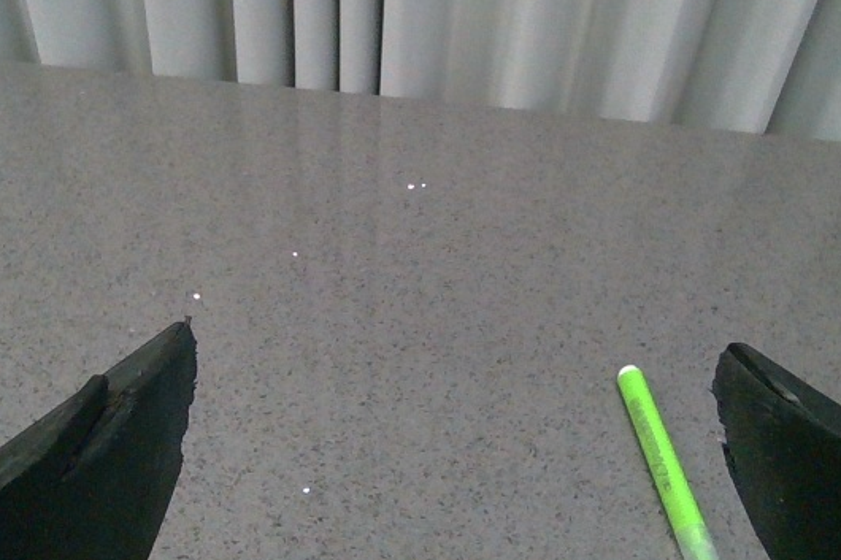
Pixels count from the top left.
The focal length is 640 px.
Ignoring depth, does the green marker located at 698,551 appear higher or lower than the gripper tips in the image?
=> Lower
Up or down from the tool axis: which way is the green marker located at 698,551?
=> Down
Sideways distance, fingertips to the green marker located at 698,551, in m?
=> Right by 0.130 m
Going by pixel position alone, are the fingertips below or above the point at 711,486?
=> Above
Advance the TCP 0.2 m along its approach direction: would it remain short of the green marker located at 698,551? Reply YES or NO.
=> NO
